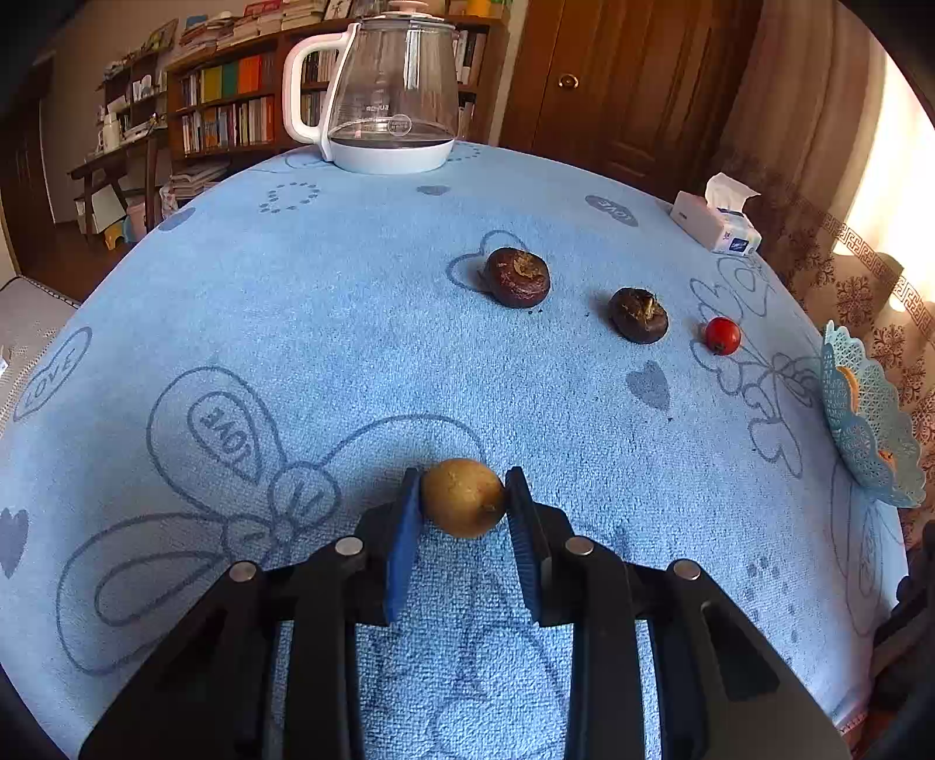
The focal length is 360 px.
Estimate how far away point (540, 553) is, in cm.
7.4
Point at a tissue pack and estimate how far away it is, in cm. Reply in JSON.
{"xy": [716, 220], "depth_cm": 33.6}
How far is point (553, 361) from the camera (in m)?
0.18
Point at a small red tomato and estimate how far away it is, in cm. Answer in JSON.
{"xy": [722, 336], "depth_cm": 20.6}
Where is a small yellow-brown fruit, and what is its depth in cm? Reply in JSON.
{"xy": [462, 494], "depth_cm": 10.6}
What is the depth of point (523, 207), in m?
0.30
